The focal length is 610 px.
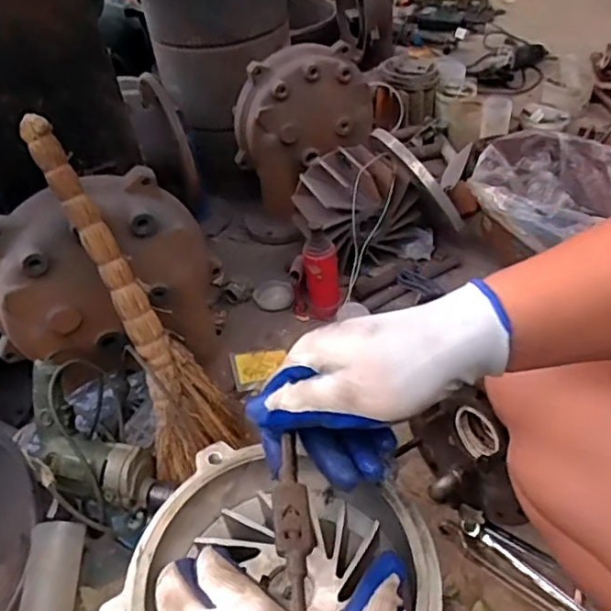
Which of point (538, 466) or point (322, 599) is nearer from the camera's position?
point (322, 599)

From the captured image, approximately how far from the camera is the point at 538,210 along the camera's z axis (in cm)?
108.5

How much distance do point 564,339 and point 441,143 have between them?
51.58 inches

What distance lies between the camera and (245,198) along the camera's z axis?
1468mm

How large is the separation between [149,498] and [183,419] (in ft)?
0.376

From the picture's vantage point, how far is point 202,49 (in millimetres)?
1319

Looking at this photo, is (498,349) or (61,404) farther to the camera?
(61,404)

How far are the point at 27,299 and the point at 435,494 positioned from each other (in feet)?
2.069

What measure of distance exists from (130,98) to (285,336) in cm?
56.0

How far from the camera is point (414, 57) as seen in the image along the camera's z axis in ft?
5.785

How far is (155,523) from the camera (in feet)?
1.352

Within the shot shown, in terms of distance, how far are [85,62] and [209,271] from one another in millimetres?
367

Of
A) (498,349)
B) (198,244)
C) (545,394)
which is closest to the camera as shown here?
(498,349)

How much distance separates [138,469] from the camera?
0.818 metres

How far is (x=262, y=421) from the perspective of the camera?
1.253 ft

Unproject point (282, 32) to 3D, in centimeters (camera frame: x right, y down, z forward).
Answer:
(-5.4, -63.4, 140.4)

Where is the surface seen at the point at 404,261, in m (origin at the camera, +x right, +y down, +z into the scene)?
(0.204, -0.090, 1.249)

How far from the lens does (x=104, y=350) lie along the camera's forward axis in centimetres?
93.7

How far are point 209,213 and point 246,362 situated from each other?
1.790ft

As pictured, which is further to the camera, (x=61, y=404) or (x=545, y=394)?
(x=61, y=404)

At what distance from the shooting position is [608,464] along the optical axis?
1.395 ft

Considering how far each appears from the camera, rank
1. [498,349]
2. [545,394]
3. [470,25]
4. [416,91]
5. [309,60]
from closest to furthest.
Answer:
[498,349] → [545,394] → [309,60] → [416,91] → [470,25]

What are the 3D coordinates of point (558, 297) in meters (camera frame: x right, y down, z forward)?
(0.155, -0.005, 0.369)
